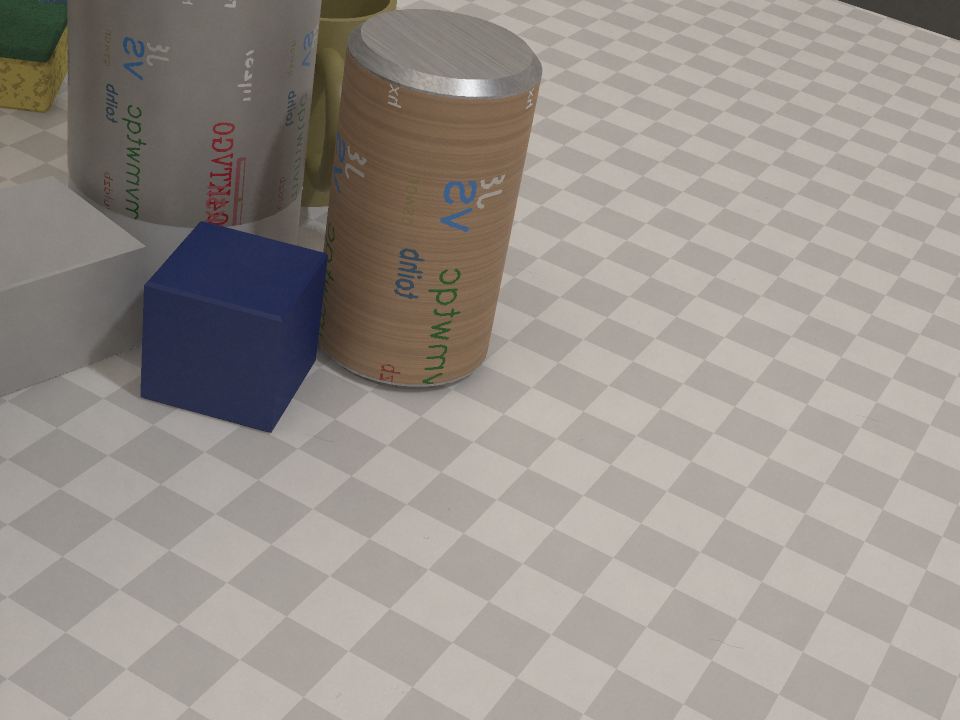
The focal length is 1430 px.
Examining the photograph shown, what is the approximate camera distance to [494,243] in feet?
1.63

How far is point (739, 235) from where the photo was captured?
2.177 ft

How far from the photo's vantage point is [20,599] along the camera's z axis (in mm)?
407

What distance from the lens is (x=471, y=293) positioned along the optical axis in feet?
1.65

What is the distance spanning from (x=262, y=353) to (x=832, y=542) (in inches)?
7.98

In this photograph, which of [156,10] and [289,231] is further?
[289,231]

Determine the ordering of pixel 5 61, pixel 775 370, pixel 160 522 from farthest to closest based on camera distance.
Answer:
pixel 5 61
pixel 775 370
pixel 160 522

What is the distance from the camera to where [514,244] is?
0.62m

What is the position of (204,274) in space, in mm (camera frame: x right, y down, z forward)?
(-91, -28, 474)

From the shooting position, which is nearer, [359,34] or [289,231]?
[359,34]

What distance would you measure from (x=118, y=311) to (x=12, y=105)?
0.20 m

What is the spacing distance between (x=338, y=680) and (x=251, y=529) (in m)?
0.07

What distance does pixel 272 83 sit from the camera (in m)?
0.49

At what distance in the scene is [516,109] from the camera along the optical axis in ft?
1.53

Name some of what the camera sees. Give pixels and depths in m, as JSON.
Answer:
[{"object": "can", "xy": [424, 193], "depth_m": 0.471}]

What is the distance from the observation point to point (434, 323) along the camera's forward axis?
50.2 cm

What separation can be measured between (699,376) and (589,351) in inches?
1.73

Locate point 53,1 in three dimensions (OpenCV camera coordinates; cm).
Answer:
(-21.3, -17.9, 71.4)
